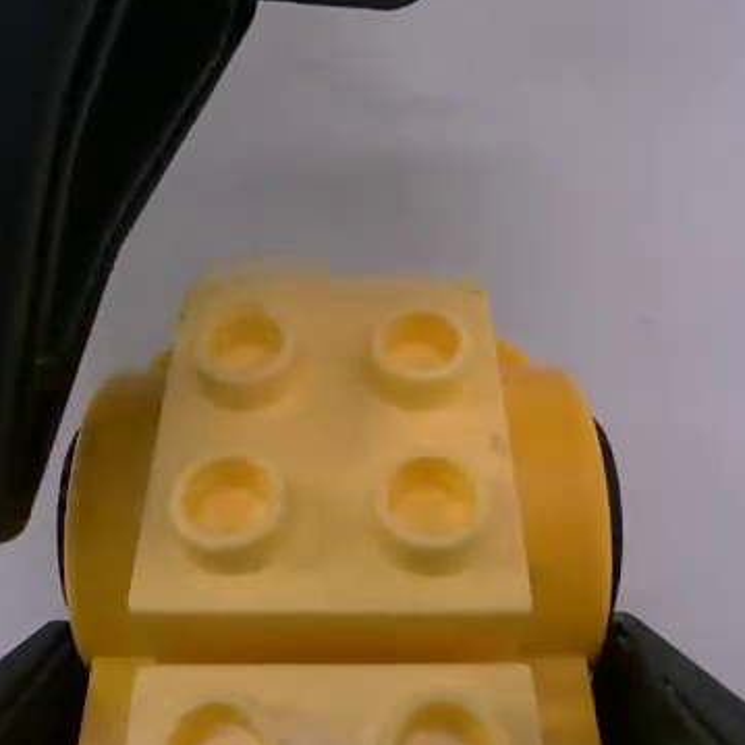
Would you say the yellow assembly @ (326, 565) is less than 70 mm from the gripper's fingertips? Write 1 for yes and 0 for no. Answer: 1
